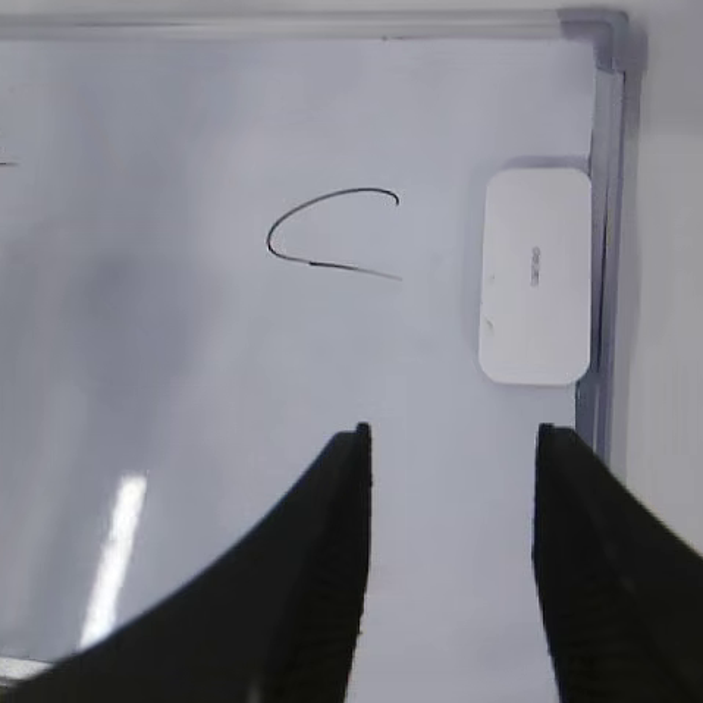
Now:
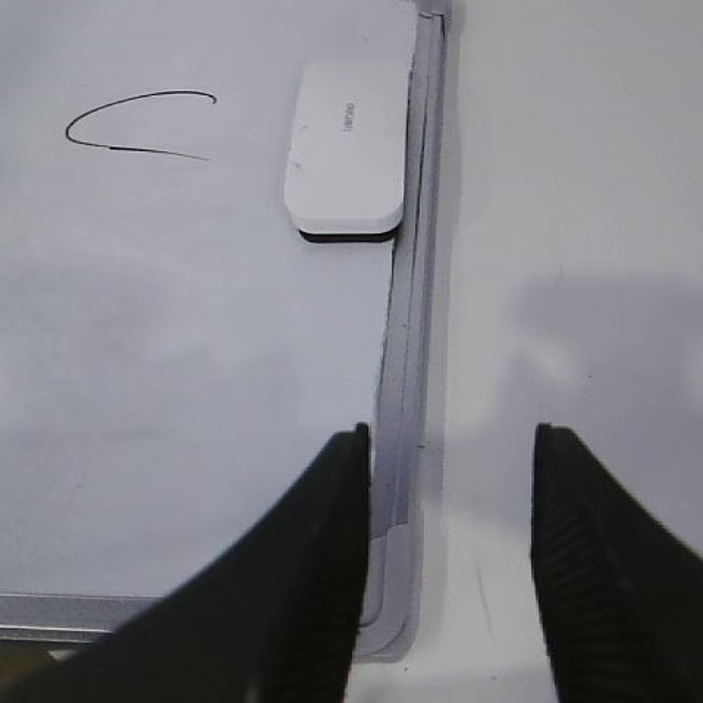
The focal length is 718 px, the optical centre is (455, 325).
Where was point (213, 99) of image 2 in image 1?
[396, 199]
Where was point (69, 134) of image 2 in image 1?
[270, 244]
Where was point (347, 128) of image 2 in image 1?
[533, 281]
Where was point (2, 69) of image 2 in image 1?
[198, 159]
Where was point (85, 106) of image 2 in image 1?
[282, 209]
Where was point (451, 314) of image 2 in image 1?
[627, 456]
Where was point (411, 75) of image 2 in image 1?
[591, 163]
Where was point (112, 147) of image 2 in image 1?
[311, 262]
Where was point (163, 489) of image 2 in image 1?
[399, 627]
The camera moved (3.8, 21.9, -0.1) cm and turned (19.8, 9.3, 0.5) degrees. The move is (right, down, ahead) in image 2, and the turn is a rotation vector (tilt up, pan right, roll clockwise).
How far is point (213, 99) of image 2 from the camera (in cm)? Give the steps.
In image 1: (396, 199)
Lens distortion: small
Without the rotation = (396, 199) rotated by (-19.8, -9.3, -0.5) degrees = (275, 451)
Parallax in y = 451 - 99 = 352 px
Pixels from centre = 451 - 325 = 126 px
Depth = (focal length * move down - pixels from centre * move ahead) / parallax = (718 * 21.9 - 126 * (-0.1)) / 352 = (15724.2 - (-12.6)) / 352 = 15736.8 / 352 = 44.7 cm
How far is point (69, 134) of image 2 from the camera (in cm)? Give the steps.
In image 1: (270, 244)
Lens distortion: small
Without the rotation = (270, 244) rotated by (-19.8, -9.3, -0.5) degrees = (133, 501)
Parallax in y = 501 - 134 = 367 px
Pixels from centre = 501 - 325 = 176 px
Depth = (focal length * move down - pixels from centre * move ahead) / parallax = (718 * 21.9 - 176 * (-0.1)) / 367 = (15724.2 - (-17.6)) / 367 = 15741.8 / 367 = 42.9 cm
